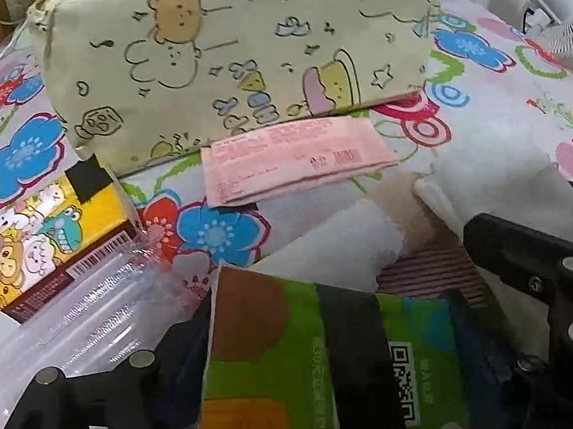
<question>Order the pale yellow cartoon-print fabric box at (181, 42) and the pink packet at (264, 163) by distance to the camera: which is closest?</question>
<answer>The pale yellow cartoon-print fabric box</answer>
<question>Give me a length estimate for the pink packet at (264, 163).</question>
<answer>3.6 inches</answer>
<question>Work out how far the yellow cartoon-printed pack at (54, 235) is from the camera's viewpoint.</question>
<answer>4.2 inches</answer>
